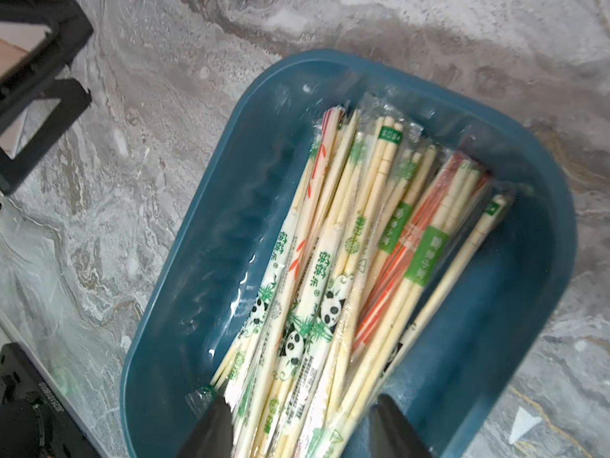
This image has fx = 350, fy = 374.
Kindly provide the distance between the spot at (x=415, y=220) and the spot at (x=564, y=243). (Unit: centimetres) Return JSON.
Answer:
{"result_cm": 7.2}
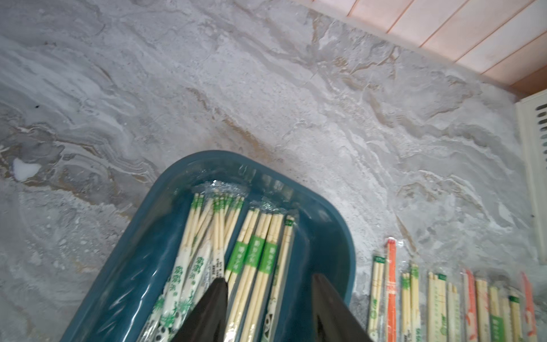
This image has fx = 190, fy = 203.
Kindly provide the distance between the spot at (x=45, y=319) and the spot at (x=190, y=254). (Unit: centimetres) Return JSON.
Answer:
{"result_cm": 11.6}
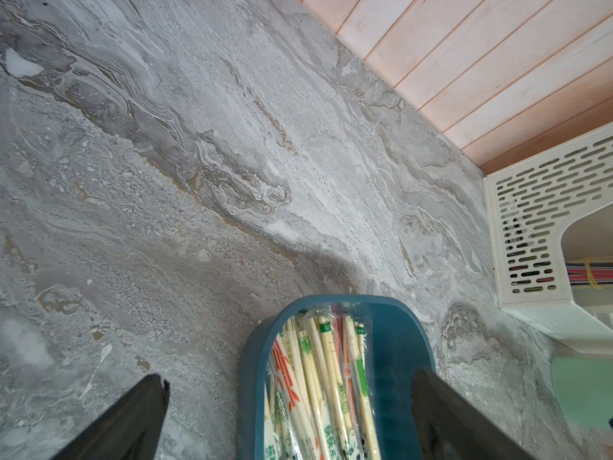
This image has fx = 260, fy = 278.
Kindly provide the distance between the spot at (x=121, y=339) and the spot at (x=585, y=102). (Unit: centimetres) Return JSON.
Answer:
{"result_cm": 71.3}
